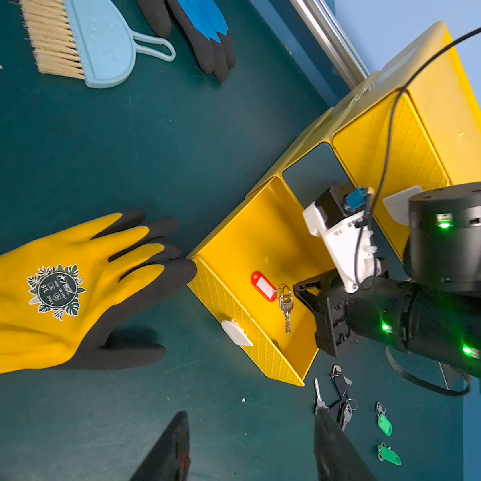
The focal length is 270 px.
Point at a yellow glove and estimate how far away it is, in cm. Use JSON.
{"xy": [31, 309], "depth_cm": 20.1}
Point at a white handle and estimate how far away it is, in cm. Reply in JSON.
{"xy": [141, 37], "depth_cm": 31.7}
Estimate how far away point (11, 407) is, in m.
0.206
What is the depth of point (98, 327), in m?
0.223
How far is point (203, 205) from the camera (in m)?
0.333
